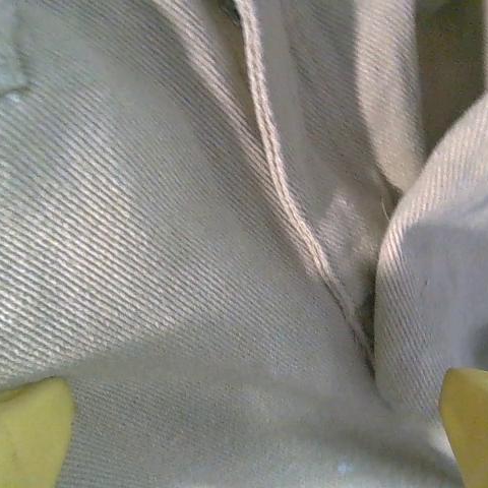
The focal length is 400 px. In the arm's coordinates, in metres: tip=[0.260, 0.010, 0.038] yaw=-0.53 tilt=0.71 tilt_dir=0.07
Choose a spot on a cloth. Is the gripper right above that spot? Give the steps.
Cloth: at (189, 212)
Going straight down, the gripper lands at: (212, 370)
Offset right in the picture ≈ -0.006 m
Offset up in the picture ≈ 0.042 m
Picture right, in the arm's axes = (cos(yaw), sin(yaw)) = (cos(-0.53), sin(-0.53)) = (0.863, -0.506)
Picture up, in the arm's axes = (-sin(yaw), cos(yaw)) = (0.506, 0.863)
Move = offset right · picture right + offset up · picture up = -0.006 · (0.863, -0.506) + 0.042 · (0.506, 0.863) = (0.016, 0.039) m
New position = tip + move = (0.260, 0.010) + (0.016, 0.039) = (0.276, 0.049) m
Distance to move = √(0.016² + 0.039²) = 0.042 m
Lined up (within 0.02 m)? 0.042 ≥ 0.02, so no
